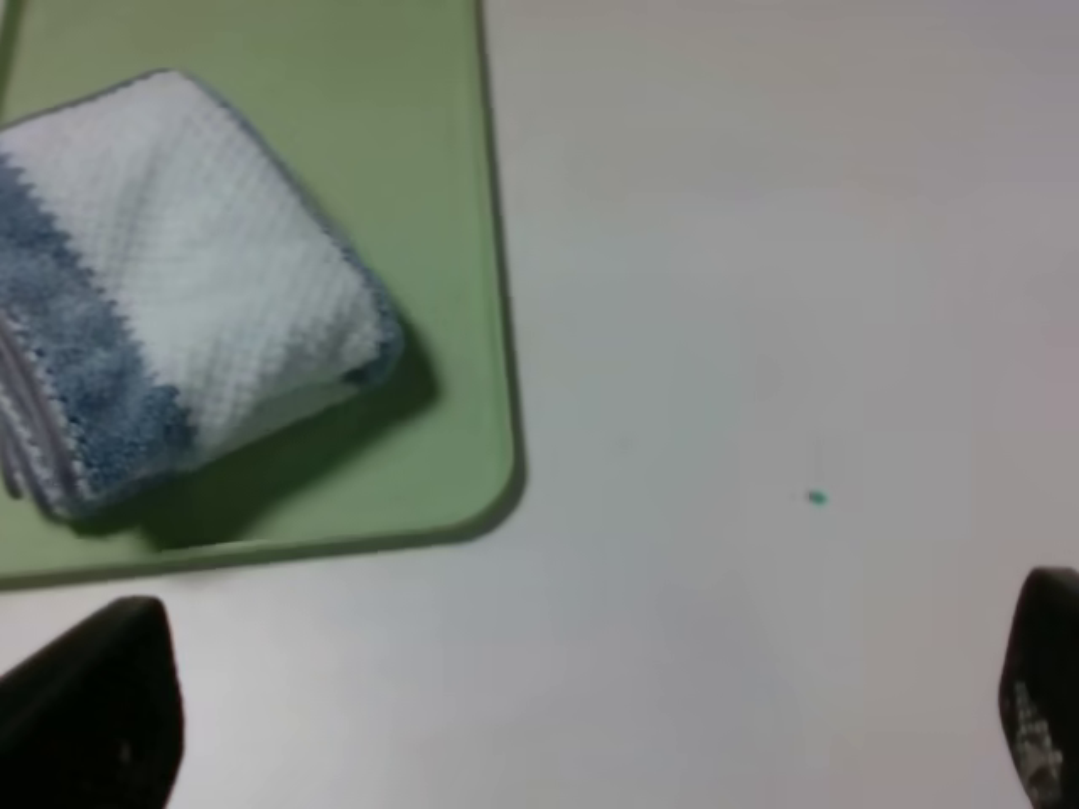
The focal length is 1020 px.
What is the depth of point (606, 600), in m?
0.444
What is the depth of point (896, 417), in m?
0.479
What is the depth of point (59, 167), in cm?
43.6
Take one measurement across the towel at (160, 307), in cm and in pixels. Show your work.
Physical size ~ 17.0 cm
Opposite edges: (73, 103), (223, 453)
Size in pixels = sqrt((223 - 73)**2 + (453 - 103)**2) = 381 px
